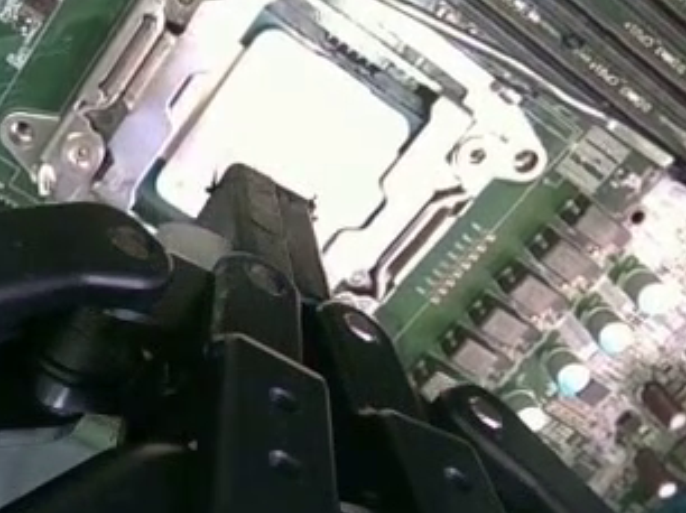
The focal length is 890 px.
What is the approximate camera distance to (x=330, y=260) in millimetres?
203

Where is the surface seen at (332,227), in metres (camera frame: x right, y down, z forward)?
(-0.003, -0.006, 0.199)

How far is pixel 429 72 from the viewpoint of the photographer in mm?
192

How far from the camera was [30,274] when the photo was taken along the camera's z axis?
92 mm

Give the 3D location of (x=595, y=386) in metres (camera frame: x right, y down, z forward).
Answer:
(0.063, 0.033, 0.239)

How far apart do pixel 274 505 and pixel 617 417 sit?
18.7 cm

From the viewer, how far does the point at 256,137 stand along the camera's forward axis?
0.185 meters

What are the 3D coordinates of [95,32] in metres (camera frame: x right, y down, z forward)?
(-0.051, -0.046, 0.178)

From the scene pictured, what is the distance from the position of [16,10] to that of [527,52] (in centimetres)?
10.7

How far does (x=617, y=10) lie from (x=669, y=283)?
0.232 ft

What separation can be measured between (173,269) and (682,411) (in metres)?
0.159

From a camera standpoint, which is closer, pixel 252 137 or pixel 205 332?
pixel 205 332

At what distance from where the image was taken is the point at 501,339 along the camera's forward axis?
0.725 feet

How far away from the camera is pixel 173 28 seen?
0.177 metres

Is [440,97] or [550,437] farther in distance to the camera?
[550,437]

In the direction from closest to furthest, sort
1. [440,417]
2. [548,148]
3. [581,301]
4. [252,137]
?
[440,417] < [252,137] < [548,148] < [581,301]

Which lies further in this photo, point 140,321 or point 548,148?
point 548,148

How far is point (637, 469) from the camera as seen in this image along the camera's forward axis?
25.3cm

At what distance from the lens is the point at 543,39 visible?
0.635ft

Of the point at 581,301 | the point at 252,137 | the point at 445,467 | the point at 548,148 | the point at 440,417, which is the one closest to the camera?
the point at 445,467

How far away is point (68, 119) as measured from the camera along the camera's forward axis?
0.180 metres

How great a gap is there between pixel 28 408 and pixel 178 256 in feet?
0.103

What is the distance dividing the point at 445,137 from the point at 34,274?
119mm
